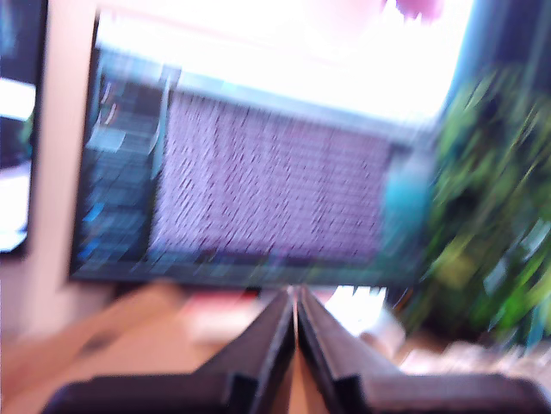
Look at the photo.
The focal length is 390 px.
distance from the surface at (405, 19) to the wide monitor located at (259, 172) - 37.0cm
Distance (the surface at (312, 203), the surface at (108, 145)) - 28.6cm
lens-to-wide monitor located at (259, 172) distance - 55.3cm
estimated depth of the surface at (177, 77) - 50.9cm
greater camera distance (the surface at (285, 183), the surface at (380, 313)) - the surface at (380, 313)
